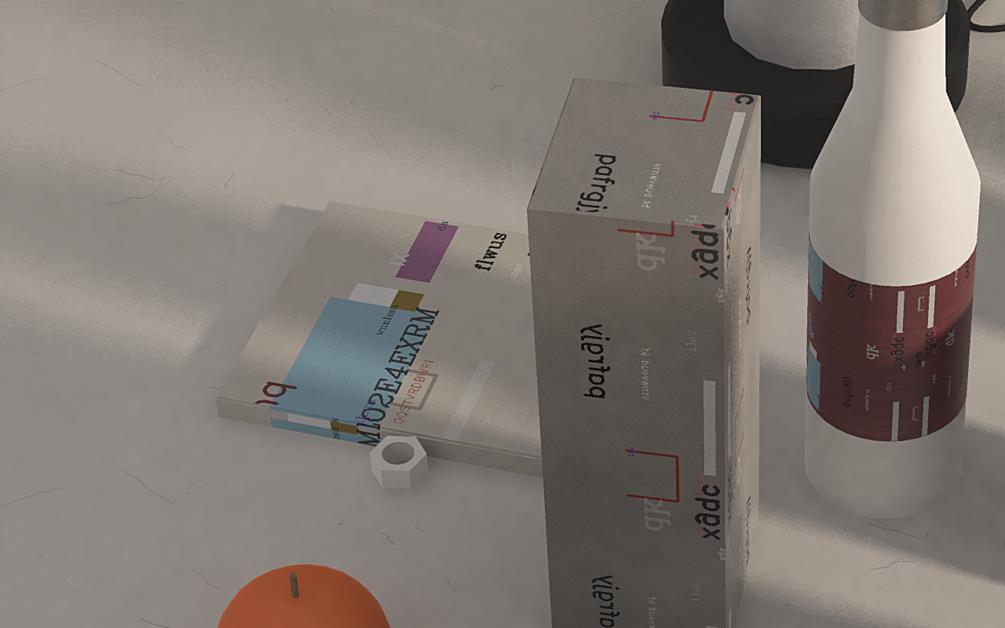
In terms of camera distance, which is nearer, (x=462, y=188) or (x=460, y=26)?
(x=462, y=188)

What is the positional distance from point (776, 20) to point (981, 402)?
0.203 m

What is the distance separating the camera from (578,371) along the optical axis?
995 mm

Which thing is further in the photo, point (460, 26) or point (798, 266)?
point (460, 26)

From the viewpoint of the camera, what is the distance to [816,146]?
1.274m

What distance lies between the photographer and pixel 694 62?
4.236 ft

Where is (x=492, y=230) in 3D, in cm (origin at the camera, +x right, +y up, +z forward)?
(-0.4, 3.5, 125.0)

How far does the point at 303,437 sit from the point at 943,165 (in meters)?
0.290

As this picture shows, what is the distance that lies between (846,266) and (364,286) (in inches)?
9.84

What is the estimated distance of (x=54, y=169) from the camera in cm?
131.5

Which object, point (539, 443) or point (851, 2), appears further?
point (851, 2)

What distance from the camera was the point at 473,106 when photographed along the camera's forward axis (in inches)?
52.52

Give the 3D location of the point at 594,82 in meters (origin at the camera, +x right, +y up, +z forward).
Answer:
(0.031, 0.078, 1.002)

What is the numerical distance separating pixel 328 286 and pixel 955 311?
0.932 ft

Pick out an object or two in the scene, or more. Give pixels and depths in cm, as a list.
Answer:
- box (648,353): 98.3 cm

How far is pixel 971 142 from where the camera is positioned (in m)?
1.295

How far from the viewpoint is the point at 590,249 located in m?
0.959

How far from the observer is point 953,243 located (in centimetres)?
104.5
